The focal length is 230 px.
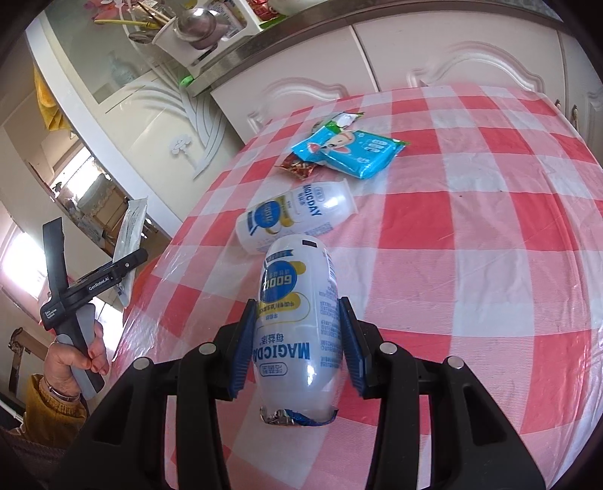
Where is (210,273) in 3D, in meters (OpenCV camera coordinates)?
(-0.094, 0.029, 0.232)

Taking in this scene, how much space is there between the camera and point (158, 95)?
1.435 ft

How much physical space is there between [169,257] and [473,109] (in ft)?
1.582

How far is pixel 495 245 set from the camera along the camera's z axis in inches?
4.35

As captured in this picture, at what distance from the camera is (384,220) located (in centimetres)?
16.9

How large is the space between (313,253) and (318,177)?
151 millimetres

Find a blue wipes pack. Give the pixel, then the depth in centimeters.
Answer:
[354,153], 21.1 centimeters

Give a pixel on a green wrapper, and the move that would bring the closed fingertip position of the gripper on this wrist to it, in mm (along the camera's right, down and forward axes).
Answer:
[341, 121], offset (56, -202, 141)

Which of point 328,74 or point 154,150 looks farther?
point 154,150

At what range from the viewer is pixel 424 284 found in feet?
0.412

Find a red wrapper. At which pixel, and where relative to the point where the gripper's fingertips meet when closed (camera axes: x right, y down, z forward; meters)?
(300, 168), offset (0.001, -0.125, 0.123)

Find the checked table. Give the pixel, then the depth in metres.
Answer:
(471, 226), 0.127 metres

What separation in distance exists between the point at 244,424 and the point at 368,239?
16.1 cm

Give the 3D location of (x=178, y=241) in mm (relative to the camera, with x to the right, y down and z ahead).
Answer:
(-186, -8, 324)

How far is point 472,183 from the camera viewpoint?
14.5 centimetres

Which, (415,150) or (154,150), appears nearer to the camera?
(415,150)

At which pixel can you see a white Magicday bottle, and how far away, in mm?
(298, 317), 94 mm

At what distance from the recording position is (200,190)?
61.1 centimetres

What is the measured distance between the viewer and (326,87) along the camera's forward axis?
383 millimetres

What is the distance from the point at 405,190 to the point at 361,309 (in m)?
0.108

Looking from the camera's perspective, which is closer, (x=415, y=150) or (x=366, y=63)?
(x=415, y=150)

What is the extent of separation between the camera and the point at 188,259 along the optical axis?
27.4 cm
